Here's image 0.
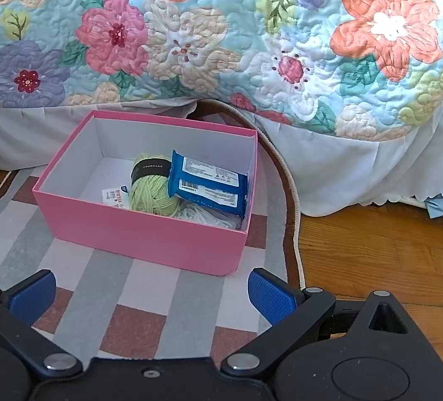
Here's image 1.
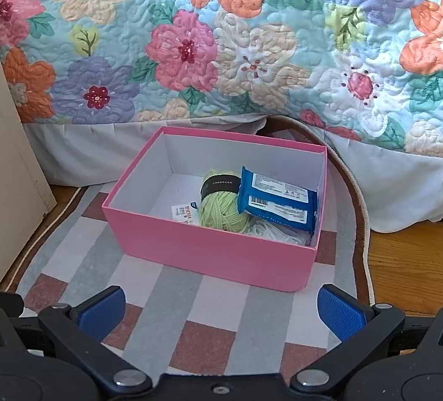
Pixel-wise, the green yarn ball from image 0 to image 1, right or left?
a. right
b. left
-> a
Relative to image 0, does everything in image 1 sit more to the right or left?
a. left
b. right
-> b
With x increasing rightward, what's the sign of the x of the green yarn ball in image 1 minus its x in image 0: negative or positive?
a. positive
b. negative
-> a
